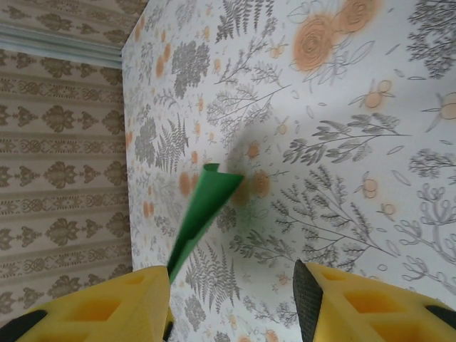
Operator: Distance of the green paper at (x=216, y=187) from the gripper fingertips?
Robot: 185 millimeters
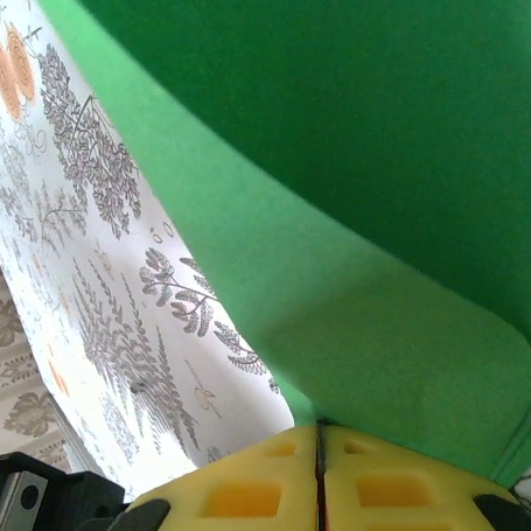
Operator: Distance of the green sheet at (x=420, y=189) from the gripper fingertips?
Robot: 59 millimeters
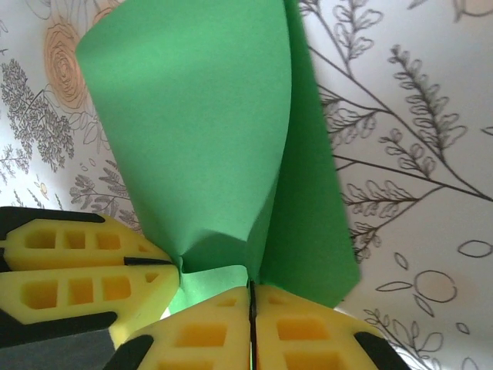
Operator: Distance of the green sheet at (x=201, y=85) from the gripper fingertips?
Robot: 70 millimeters
